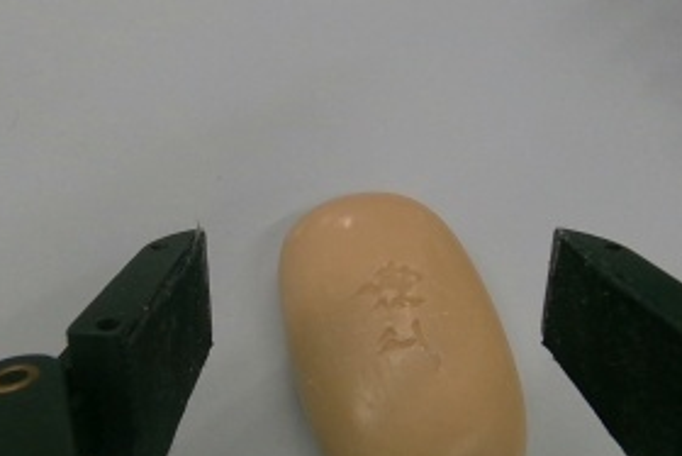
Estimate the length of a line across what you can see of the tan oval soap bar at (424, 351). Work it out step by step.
True size ≈ 5.5 cm
Endpoints: (299, 383), (502, 332)
Size in pixels = √((502 - 299)² + (383 - 332)²) = 209 px
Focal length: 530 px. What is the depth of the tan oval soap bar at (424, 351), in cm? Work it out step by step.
Depth = focal length · true size / size in pixels = 530 · 5.5 / 209 = 13.9 cm
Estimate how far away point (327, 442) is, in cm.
12.6
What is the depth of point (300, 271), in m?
0.147
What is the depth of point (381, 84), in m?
0.216
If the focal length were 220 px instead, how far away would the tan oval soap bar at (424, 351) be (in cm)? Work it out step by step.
Depth = focal length · true size / size in pixels = 220 · 5.5 / 209 = 5.8 cm
